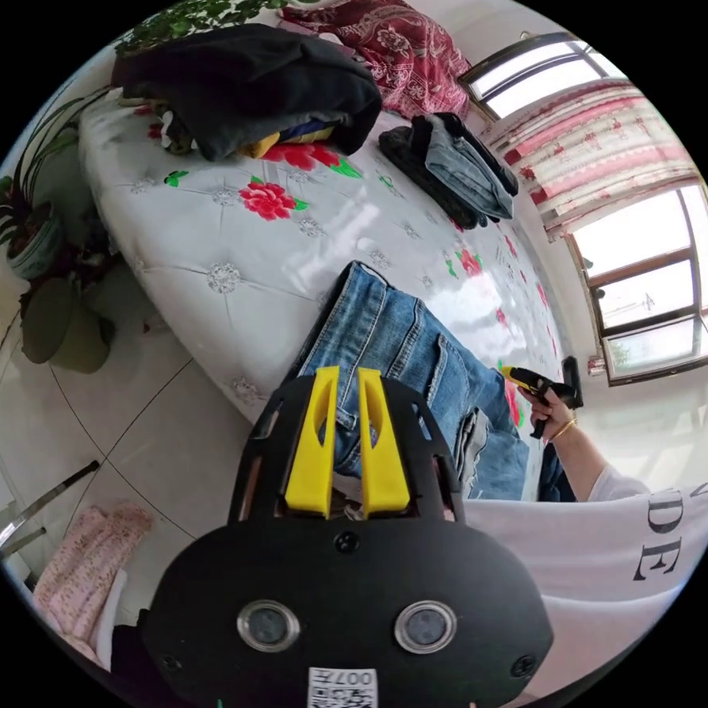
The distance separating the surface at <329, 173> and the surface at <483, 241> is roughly 31.3 inches.
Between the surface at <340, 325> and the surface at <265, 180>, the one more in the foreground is the surface at <340, 325>.
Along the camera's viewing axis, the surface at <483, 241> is 33.8 inches out.
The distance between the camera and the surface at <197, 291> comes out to 9.2 inches.
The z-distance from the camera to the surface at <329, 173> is 16.2 inches.
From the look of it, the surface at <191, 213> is 9.3 inches from the camera.
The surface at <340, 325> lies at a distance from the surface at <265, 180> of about 12.8 inches.
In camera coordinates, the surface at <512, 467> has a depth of 16.5 inches.
